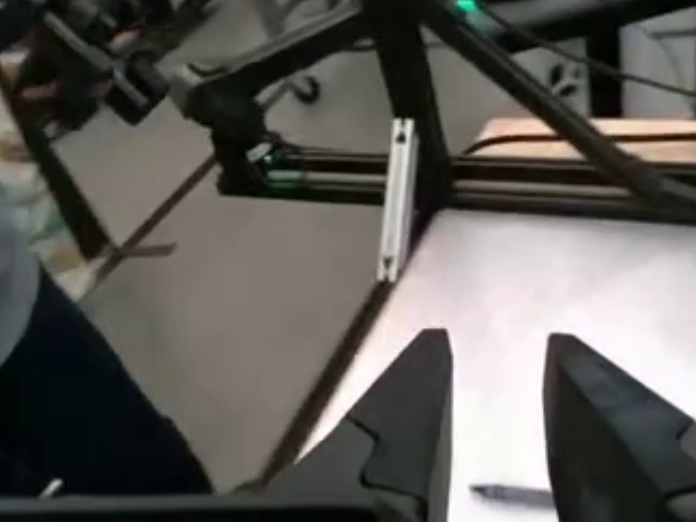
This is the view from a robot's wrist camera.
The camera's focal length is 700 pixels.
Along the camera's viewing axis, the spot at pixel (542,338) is 55.0 cm out.
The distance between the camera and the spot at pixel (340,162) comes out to 80.5 cm.
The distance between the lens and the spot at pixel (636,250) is 59.7 cm.
